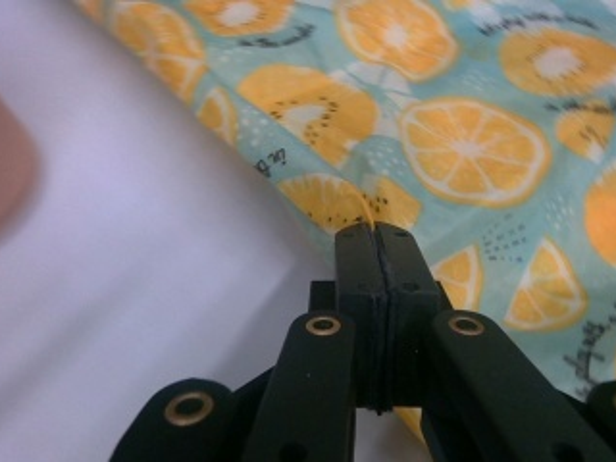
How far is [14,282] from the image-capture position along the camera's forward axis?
0.129m

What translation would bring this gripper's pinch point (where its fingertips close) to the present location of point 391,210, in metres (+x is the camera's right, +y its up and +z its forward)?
(0.007, 0.013, 0.002)

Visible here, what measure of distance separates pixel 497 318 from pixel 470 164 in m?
0.051

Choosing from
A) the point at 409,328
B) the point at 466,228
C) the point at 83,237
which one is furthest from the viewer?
the point at 83,237

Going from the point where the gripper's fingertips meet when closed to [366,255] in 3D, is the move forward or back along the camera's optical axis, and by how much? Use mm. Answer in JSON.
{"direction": "back", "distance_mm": 23}

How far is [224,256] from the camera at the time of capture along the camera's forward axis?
0.131 m

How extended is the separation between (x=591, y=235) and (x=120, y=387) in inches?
5.43

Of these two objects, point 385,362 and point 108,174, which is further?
point 108,174

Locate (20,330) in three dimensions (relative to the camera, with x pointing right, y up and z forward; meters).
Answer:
(-0.081, -0.028, 0.123)

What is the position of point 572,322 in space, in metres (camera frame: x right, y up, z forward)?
(0.064, -0.022, 0.097)

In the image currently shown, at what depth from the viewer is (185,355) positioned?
11.8 cm

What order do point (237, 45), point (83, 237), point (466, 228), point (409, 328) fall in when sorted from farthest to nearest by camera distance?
point (237, 45) > point (83, 237) > point (466, 228) > point (409, 328)

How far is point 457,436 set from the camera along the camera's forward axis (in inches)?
2.51

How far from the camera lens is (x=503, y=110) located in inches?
5.71

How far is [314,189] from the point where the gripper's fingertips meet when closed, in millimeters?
24

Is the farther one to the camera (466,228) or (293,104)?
(293,104)

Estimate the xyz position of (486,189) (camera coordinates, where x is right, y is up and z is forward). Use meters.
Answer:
(0.053, 0.012, 0.121)

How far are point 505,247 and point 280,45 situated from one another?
4.45 inches

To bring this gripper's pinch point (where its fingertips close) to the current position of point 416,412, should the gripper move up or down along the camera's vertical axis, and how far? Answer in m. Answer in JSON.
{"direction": "down", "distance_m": 0.034}

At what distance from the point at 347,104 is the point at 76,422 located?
0.405 ft

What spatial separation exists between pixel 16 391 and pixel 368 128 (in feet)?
0.413

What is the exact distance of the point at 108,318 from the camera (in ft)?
0.405

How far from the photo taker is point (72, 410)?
0.371ft

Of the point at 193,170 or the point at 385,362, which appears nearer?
the point at 385,362

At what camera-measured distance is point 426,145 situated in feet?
0.432

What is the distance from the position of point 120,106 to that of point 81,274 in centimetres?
6.5

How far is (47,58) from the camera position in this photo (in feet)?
0.554
